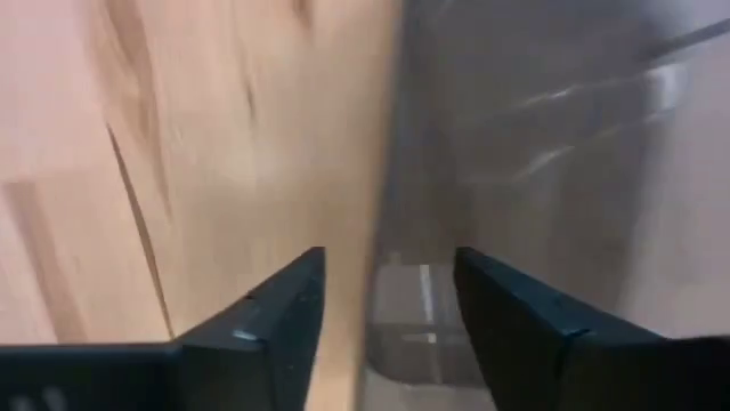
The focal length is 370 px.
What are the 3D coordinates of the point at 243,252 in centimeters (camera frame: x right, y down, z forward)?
(-5.1, 2.1, 15.8)

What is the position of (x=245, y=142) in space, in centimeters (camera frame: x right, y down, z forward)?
(-4.9, -2.5, 15.4)

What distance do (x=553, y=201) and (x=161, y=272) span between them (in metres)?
0.174

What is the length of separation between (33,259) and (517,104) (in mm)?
213

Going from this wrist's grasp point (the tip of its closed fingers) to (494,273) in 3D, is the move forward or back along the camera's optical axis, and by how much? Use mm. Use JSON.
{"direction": "back", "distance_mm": 22}

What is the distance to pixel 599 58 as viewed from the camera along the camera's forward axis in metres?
0.162

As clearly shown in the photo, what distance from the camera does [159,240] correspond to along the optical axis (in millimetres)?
155

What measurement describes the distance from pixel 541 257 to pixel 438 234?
5.0 cm

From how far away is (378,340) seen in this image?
16.7 cm

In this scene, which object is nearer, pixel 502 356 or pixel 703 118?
pixel 502 356

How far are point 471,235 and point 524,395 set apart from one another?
0.319 feet

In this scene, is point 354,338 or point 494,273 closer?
point 494,273

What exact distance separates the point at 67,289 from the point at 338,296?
0.369ft

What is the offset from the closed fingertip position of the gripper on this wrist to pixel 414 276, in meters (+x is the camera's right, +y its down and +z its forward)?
(0.012, 0.014, 0.057)

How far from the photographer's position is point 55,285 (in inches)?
6.00

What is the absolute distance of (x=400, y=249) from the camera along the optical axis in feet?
0.538

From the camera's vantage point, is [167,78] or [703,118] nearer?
[167,78]

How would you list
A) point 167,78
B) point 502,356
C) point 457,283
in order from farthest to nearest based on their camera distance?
1. point 167,78
2. point 457,283
3. point 502,356

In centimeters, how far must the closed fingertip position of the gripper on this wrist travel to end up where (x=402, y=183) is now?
5.9

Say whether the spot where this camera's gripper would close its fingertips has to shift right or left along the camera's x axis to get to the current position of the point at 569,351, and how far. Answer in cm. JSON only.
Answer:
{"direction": "right", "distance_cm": 2.2}

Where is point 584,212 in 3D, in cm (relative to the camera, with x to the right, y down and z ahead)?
(10.1, 0.4, 16.9)

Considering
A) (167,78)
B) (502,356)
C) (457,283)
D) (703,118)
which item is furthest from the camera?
(703,118)

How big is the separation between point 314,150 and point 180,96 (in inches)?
2.28

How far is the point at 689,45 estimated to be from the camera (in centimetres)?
16.6

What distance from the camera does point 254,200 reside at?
157mm

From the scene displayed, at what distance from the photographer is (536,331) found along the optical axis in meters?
0.068

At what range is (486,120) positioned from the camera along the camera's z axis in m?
0.161
